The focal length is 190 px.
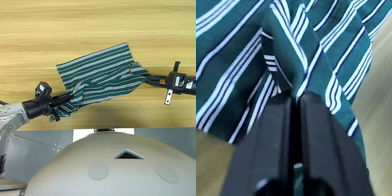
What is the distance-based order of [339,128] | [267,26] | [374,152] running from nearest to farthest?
[339,128] < [267,26] < [374,152]

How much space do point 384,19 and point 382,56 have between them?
0.050 m

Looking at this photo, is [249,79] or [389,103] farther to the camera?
[389,103]

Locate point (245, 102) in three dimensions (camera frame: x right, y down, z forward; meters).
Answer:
(-0.032, 0.003, 0.122)

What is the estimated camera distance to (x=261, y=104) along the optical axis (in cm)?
12.3

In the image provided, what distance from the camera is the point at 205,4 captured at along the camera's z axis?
0.133 m

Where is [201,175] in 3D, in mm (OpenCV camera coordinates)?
(-50, 42, 102)

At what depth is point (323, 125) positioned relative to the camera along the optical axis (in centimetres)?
6.8

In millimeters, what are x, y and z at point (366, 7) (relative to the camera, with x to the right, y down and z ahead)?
(79, -99, 207)

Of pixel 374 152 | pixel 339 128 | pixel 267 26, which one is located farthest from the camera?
pixel 374 152

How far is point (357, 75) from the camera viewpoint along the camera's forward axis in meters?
0.173

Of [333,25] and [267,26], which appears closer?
[267,26]

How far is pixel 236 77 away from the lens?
0.407 feet

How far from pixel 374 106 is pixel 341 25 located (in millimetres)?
82

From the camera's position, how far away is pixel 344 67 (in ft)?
0.542

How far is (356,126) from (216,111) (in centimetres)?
9.6

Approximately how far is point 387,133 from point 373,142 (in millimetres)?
23

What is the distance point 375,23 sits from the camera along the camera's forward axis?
8.44 inches

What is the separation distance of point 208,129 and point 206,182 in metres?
0.028

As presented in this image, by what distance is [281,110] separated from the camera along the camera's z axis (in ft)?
0.245

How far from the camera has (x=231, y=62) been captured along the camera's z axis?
0.414 ft

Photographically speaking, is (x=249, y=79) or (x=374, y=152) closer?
(x=249, y=79)
